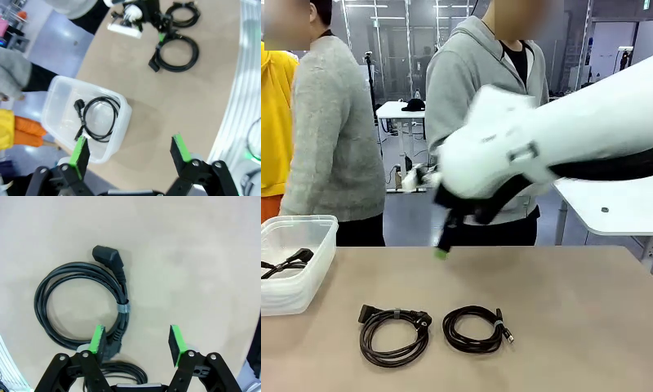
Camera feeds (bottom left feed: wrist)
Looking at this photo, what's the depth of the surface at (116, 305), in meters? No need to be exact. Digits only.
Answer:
0.22
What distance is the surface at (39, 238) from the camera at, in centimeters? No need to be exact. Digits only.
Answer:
18
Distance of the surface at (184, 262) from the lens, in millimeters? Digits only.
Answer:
208
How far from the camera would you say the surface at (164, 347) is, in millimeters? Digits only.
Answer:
252
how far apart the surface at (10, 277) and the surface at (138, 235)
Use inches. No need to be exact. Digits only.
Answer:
9
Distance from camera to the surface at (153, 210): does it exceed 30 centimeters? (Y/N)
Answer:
N.
